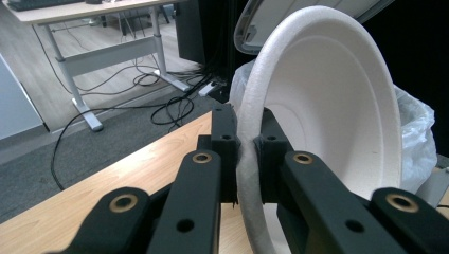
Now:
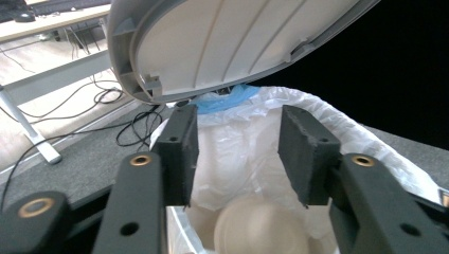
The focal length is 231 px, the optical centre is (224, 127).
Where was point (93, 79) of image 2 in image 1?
[135, 63]
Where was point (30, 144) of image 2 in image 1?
[77, 112]
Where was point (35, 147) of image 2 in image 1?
[81, 115]
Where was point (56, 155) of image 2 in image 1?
[99, 124]
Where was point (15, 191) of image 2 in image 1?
[64, 149]
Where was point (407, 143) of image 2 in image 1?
hidden
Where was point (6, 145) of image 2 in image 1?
[58, 111]
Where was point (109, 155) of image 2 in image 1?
[144, 130]
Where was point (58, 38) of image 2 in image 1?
[105, 24]
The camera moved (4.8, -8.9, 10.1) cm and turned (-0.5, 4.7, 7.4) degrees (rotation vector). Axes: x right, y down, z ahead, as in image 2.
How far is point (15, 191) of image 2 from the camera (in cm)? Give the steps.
In image 1: (64, 149)
Lens distortion: small
Corrected for the turn = (64, 149) rotated by (0.5, -4.7, -7.4) degrees = (39, 171)
Shift in x = 39 − 15 = 24 px
Pixels from centre = 39 − 224 = -185 px
Depth = (focal length × move right − pixels from centre × move ahead) / shift = (231 × 4.8 − (-185) × 10.1) / 24 = (1108.8 − (-1868.5)) / 24 = 2977.3 / 24 = 124.1 cm
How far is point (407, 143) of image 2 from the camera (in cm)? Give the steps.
In image 1: hidden, so can't triangulate
Estimated depth ≈ 129.4 cm
